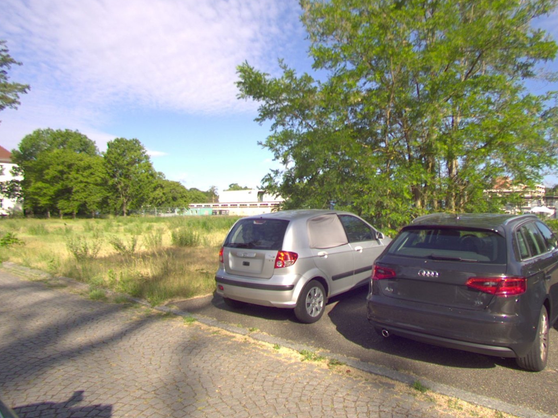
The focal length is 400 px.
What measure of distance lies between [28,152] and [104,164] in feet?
112

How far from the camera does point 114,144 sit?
5661cm

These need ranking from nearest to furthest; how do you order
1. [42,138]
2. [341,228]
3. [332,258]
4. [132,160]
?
1. [332,258]
2. [341,228]
3. [132,160]
4. [42,138]

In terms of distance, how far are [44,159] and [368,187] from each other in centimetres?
6746

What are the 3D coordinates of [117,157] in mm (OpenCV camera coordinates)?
(-21316, -6690, 55228)

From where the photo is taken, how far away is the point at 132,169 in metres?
56.8

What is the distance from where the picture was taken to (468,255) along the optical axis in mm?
3549

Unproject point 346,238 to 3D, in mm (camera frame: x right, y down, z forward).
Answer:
(1026, 427, 6032)

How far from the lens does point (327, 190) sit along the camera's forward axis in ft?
34.2

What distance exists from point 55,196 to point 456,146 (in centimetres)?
7045

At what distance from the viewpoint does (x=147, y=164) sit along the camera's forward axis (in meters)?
58.2

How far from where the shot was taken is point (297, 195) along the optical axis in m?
10.6

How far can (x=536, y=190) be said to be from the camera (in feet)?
34.6

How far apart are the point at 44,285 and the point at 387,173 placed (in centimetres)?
841

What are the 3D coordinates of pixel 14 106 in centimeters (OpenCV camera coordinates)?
(-3650, -1389, 5855)

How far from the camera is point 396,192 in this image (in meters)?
8.83

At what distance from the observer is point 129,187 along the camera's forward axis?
60723mm

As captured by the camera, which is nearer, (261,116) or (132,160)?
(261,116)

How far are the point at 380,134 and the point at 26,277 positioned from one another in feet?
34.1

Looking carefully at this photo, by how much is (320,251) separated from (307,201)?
4881 mm

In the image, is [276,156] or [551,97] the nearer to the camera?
[551,97]

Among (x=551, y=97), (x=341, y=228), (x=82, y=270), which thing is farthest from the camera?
(x=82, y=270)

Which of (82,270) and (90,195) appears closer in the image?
(82,270)
